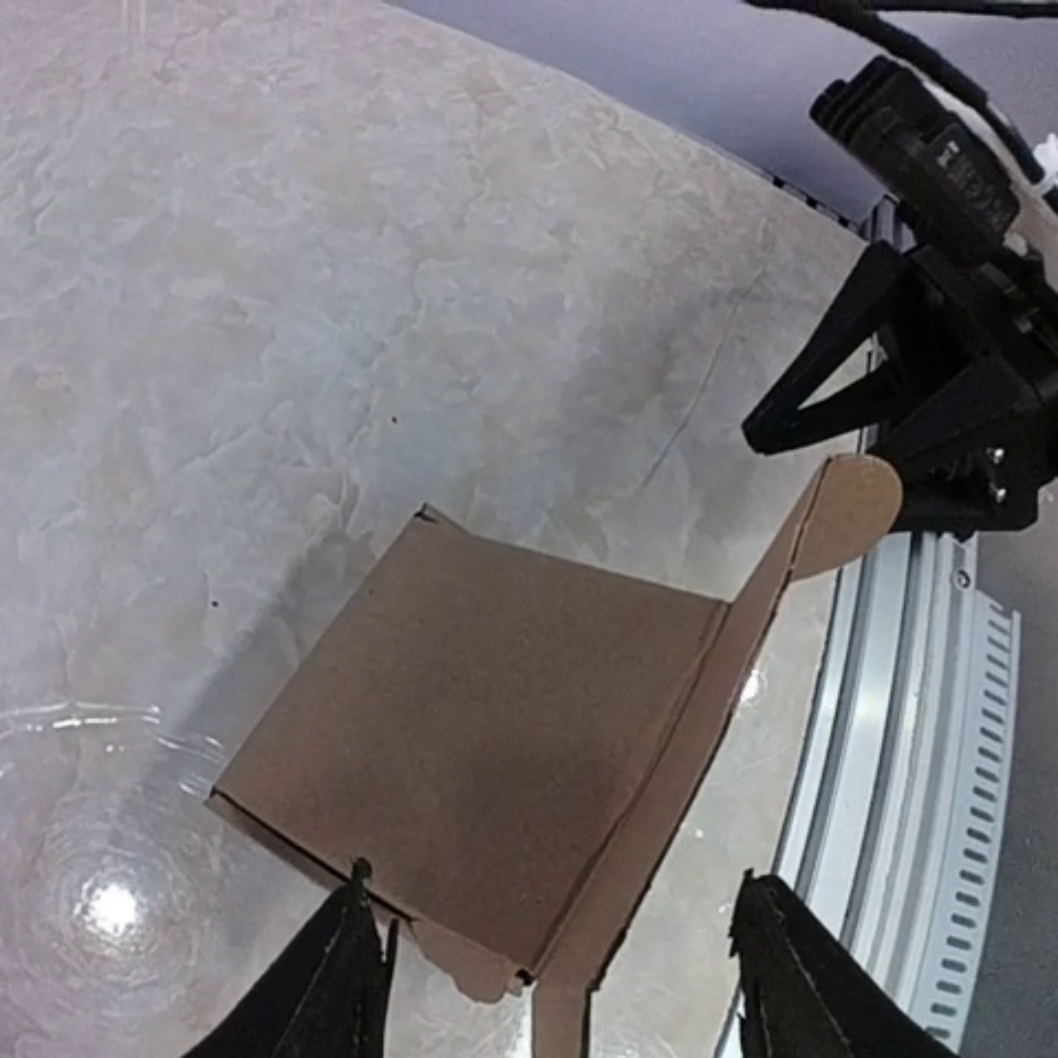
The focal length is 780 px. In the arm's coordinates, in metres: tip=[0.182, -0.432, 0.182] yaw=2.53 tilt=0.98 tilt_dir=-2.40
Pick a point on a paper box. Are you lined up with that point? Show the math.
Paper box: at (499, 728)
Where the gripper would land if lowered vertically: (463, 915)
Offset right in the image ≈ 0.009 m
Offset up in the image ≈ 0.044 m
Image right, in the arm's axes = (cos(yaw), sin(yaw)) = (cos(2.53), sin(2.53)) = (-0.819, 0.574)
Image up, in the arm's axes = (-sin(yaw), cos(yaw)) = (-0.574, -0.819)
Move = offset right * image right + offset up * image up = 0.009 * (-0.819, 0.574) + 0.044 * (-0.574, -0.819) = (-0.033, -0.031) m
Goal = tip + move = (0.182, -0.432) + (-0.033, -0.031) = (0.149, -0.463) m
Length of the move = sqrt((-0.033)^2 + (-0.031)^2) = 0.045 m
Lined up (within 0.02 m)? 0.045 >= 0.02, so no
